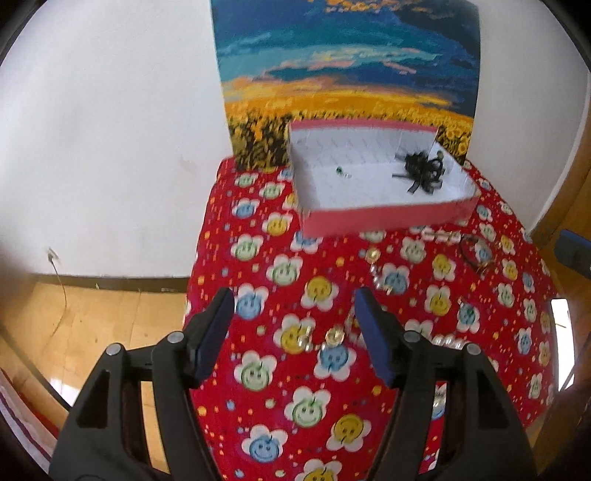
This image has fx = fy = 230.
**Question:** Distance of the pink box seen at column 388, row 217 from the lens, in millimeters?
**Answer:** 252 mm

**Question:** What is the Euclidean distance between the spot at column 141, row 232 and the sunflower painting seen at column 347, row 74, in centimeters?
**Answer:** 64.5 cm

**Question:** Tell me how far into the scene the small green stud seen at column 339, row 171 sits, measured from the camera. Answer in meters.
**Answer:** 0.358 m

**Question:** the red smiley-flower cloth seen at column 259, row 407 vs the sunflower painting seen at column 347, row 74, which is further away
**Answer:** the sunflower painting

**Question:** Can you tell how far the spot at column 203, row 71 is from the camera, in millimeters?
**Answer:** 293 mm

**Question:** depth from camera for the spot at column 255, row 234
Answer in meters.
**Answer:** 0.286 m

